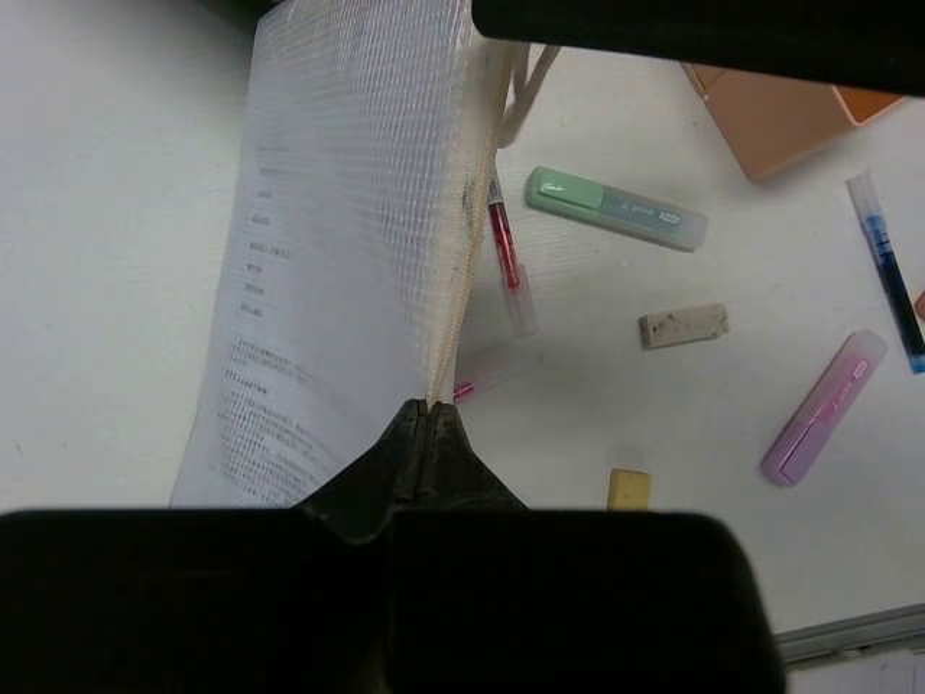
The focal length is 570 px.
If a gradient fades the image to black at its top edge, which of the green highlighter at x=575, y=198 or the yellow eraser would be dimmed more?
the green highlighter

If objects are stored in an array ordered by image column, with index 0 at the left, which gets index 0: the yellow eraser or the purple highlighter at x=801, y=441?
the yellow eraser

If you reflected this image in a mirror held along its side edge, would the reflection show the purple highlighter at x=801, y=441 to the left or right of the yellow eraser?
left

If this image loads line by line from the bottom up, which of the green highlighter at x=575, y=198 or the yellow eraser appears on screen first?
the yellow eraser

